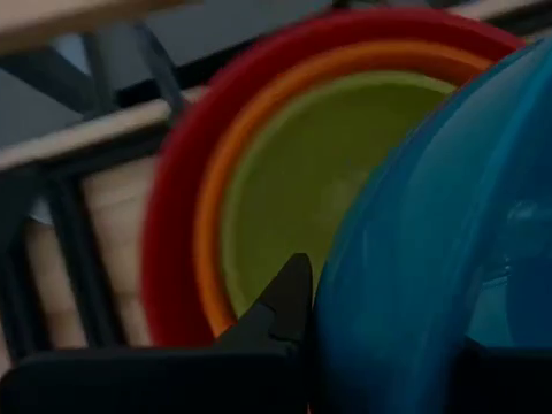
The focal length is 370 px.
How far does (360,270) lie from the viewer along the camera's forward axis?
70 millimetres

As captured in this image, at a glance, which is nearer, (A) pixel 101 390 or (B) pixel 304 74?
(A) pixel 101 390

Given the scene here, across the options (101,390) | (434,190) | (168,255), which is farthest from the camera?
(168,255)

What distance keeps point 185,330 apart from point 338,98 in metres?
0.154

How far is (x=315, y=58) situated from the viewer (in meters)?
0.206

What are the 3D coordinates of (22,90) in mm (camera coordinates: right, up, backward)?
(-719, 332, -1099)

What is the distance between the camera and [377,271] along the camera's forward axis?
0.215 feet

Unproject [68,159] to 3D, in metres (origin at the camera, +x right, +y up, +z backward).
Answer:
(-0.155, 0.036, -0.288)

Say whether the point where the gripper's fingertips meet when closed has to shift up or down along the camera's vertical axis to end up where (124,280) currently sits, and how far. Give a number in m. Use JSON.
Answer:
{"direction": "down", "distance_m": 0.036}

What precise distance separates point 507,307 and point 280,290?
9.2 cm

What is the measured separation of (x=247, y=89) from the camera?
202 mm

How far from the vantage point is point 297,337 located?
2.39 inches

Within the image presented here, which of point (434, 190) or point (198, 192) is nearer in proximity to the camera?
point (434, 190)

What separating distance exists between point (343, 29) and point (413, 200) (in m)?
0.165

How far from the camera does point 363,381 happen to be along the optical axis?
2.32 inches

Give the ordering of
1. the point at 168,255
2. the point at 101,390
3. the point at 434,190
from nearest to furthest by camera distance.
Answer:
the point at 101,390 < the point at 434,190 < the point at 168,255

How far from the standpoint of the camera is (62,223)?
0.278m

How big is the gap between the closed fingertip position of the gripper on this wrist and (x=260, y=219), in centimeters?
11.3

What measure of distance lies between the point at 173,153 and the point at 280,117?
0.204ft

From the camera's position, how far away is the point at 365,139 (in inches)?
8.97

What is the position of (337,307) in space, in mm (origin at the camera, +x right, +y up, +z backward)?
(12, -19, -70)

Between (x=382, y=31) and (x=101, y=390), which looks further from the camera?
(x=382, y=31)

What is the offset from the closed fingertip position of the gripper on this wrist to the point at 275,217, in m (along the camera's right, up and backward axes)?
(-0.017, 0.014, -0.114)

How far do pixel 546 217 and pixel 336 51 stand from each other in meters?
0.137

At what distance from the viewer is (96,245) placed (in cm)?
28.9

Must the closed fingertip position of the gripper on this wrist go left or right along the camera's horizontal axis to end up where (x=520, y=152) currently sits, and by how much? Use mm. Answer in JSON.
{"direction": "right", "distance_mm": 20}

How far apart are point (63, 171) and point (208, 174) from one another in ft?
0.477
